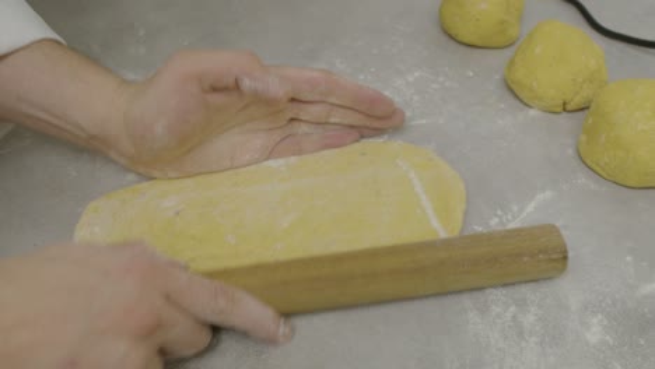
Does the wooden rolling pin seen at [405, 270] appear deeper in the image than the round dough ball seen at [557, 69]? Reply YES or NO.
NO
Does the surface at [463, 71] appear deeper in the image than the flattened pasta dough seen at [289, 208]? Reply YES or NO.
YES
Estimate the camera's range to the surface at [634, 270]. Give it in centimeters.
60.6
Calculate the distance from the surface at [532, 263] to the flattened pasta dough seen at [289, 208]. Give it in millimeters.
171
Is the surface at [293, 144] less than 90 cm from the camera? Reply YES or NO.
YES
